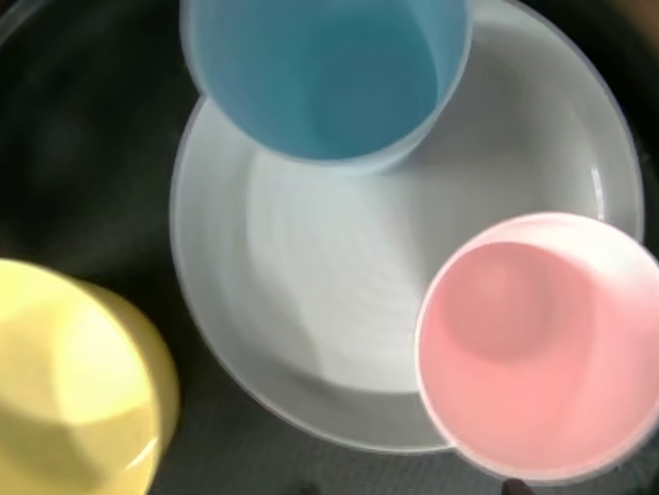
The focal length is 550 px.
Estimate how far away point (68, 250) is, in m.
0.246
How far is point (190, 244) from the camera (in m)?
0.226
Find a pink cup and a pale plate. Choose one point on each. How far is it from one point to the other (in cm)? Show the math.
Pink cup: at (553, 339), depth ≈ 22.3 cm
Pale plate: at (312, 246), depth ≈ 24.0 cm
Gap across the image ≈ 10.8 cm
Depth gap = 24.0 − 22.3 = 1.7 cm
Distance = √(gap across the image² + depth gap²) = √(10.8² + 1.7²) = 10.9 cm
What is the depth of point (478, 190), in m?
0.235
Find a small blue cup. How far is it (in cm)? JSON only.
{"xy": [327, 73], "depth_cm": 22.4}
